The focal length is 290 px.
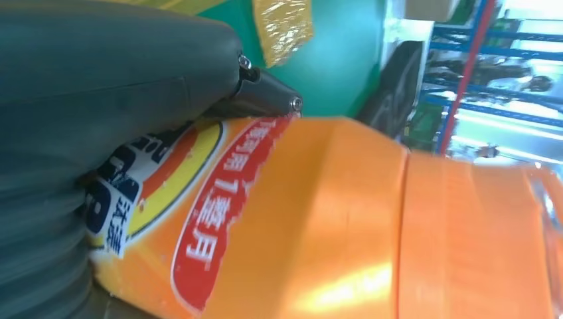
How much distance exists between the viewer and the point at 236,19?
334mm

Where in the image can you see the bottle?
(344, 226)
